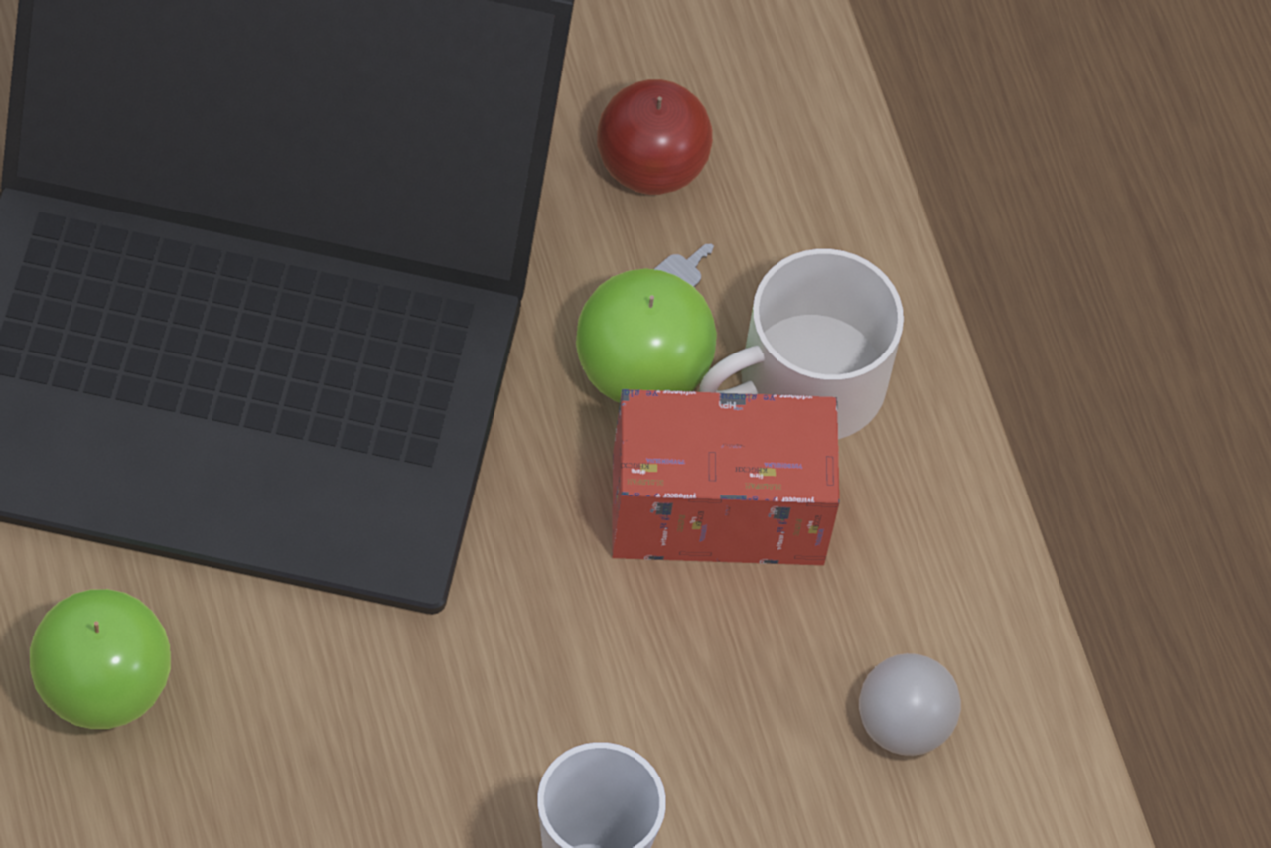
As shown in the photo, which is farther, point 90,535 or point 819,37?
point 819,37

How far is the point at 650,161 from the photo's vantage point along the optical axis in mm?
2443

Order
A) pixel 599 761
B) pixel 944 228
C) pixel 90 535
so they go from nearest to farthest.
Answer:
1. pixel 599 761
2. pixel 90 535
3. pixel 944 228

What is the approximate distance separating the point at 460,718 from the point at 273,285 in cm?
29.3

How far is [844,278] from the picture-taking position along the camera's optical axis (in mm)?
2413

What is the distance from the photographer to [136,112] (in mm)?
2411

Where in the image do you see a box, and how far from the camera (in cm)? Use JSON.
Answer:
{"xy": [725, 477], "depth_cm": 231.3}

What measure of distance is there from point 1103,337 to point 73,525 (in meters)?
1.39

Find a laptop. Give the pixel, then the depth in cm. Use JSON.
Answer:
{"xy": [268, 276], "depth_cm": 243.1}

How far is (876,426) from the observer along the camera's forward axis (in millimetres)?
2427

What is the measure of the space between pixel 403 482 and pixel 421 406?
0.05 meters

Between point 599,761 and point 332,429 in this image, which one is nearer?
point 599,761

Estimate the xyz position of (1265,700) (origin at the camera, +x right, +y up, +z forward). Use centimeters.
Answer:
(51.4, -22.5, 337.3)

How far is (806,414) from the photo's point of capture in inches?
91.94

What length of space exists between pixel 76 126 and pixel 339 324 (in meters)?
0.19

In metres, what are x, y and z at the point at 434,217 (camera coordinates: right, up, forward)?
(-0.118, 0.120, 2.418)

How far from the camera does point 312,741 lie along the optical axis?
2.31 metres

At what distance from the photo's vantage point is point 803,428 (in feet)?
7.65

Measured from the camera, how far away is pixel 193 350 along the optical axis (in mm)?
2405
